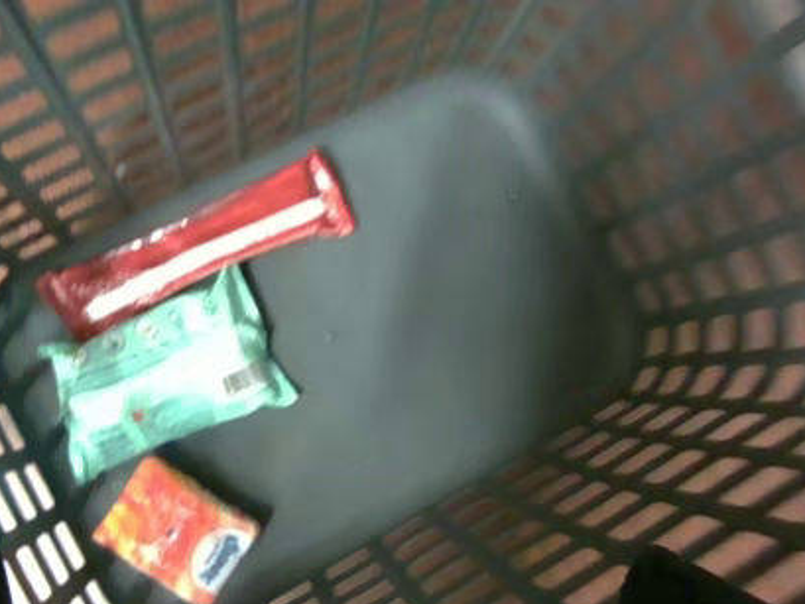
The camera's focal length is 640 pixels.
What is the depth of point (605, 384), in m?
0.390
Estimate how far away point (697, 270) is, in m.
0.340
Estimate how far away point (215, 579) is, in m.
0.337
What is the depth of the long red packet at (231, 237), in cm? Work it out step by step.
Physical size ≈ 17.2 cm
Opposite edges: (62, 316), (339, 188)
Apparent size = √((339 − 62)² + (316 − 188)²) = 305 px
Distance = focal length × physical size ÷ apparent size = 640 × 17.2 ÷ 305 = 36.1 cm
